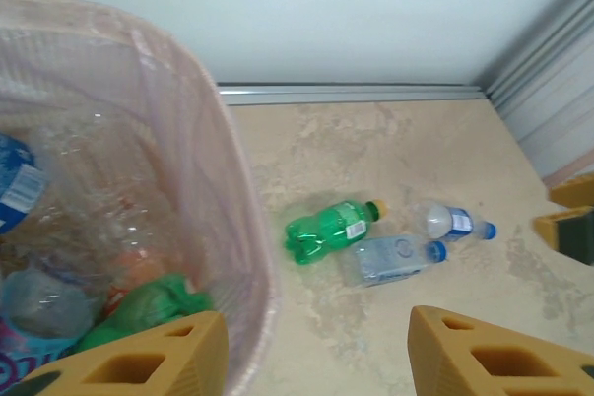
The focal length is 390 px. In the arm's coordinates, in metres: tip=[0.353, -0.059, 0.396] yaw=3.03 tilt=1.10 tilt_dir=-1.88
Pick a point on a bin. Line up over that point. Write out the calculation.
Bin: pixel (241, 207)
Going straight down, the gripper lands at: (244, 372)
Error right in the image: about -0.008 m
Error up in the image: about 0.081 m
Image right, in the arm's axes = (cos(yaw), sin(yaw)) = (cos(3.03), sin(3.03)) = (-0.994, 0.111)
Image up, in the arm's axes = (-sin(yaw), cos(yaw)) = (-0.111, -0.994)
Move = error right * image right + error up * image up = -0.008 * (-0.994, 0.111) + 0.081 * (-0.111, -0.994) = (-0.001, -0.081) m
Target = tip + move = (0.353, -0.059) + (-0.001, -0.081) = (0.352, -0.140) m
Distance to move = sqrt((-0.001)^2 + (-0.081)^2) = 0.081 m
Lined up before the move (within 0.02 m)? 0.081 >= 0.02, so no
